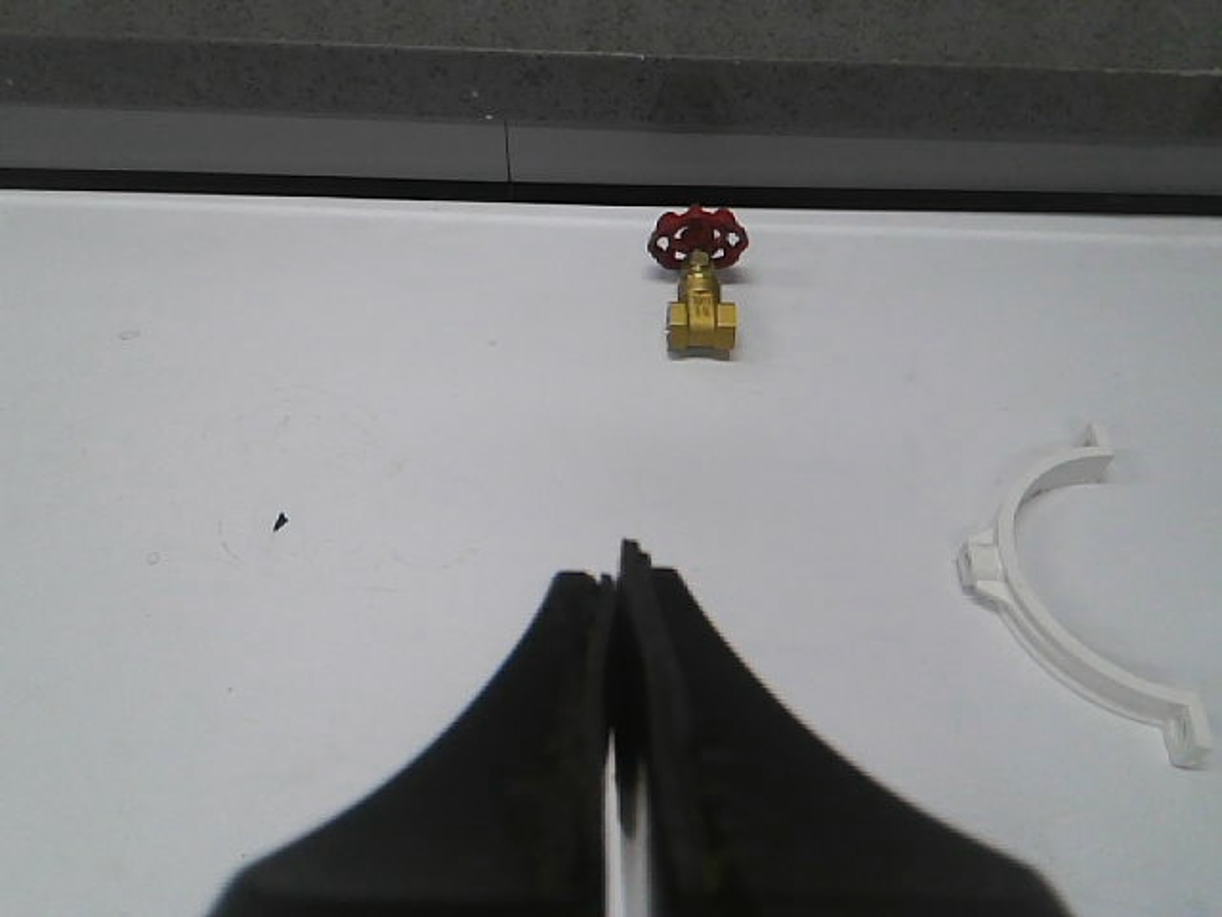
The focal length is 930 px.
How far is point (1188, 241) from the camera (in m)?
0.540
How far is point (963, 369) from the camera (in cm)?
47.3
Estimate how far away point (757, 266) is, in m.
0.521
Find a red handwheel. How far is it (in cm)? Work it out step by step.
Location: (715, 234)
Edge pixels: (649, 238), (745, 234)
Size in pixels = √((745 − 649)² + (238 − 234)²) = 96 px
True size ≈ 5.0 cm
Distance = focal length × true size / size in pixels = 930 × 5.0 / 96 = 48.4 cm
